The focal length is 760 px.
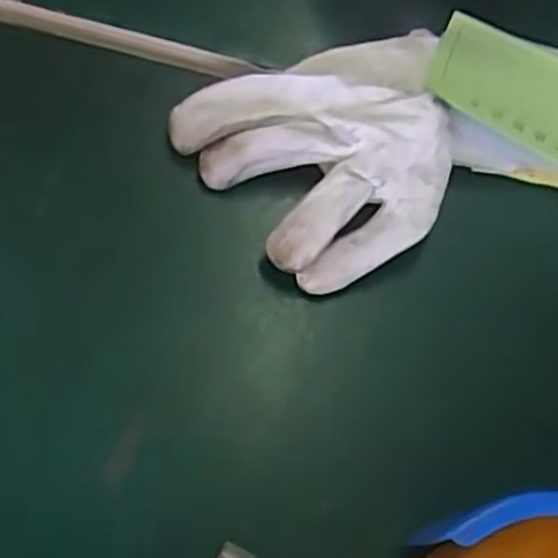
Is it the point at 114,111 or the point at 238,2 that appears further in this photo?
the point at 238,2

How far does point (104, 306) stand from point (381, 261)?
117mm

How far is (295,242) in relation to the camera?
1.008ft

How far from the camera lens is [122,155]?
13.36 inches

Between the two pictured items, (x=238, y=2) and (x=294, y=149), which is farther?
(x=238, y=2)

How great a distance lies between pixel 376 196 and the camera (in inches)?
12.67

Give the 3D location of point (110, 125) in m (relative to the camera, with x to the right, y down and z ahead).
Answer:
(-0.077, -0.071, 0.343)

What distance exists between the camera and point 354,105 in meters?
0.333

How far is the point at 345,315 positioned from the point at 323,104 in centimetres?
9.3

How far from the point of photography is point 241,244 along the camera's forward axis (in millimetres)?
324

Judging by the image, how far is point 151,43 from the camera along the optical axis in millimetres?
353

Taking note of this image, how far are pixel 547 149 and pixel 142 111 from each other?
18.4cm

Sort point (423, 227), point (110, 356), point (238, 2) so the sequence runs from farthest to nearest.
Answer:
point (238, 2), point (423, 227), point (110, 356)

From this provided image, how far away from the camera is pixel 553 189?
34.8 centimetres

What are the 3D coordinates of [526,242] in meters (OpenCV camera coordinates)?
(0.112, -0.017, 0.347)

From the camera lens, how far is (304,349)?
315 millimetres

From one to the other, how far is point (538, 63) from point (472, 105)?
0.174 feet

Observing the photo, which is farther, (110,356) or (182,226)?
(182,226)

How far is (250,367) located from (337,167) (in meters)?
0.092

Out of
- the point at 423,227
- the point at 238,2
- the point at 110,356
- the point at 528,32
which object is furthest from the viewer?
the point at 238,2

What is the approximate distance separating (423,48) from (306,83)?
2.63 inches

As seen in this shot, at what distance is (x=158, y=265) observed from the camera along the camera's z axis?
1.047 ft

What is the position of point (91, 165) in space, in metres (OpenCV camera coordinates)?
(-0.084, -0.051, 0.337)
